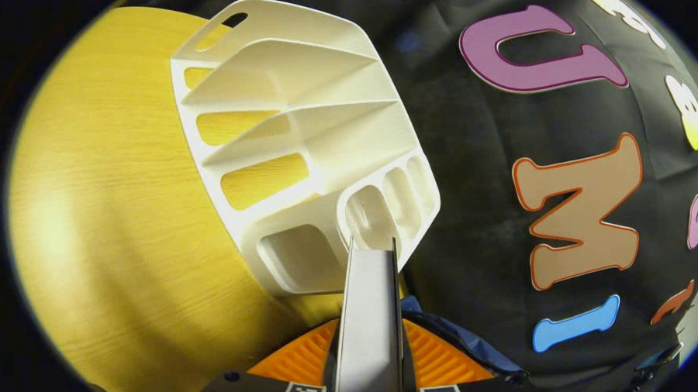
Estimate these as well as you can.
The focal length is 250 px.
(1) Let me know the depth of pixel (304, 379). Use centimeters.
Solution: The camera is 7 centimeters from pixel (304, 379).
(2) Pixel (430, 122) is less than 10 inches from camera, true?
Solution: no
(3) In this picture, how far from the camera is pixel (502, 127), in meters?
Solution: The depth is 0.37 meters.
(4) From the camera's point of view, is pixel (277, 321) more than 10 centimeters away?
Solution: yes
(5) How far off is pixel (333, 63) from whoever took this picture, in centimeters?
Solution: 31 centimeters.
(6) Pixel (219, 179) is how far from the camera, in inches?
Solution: 10 inches from the camera.
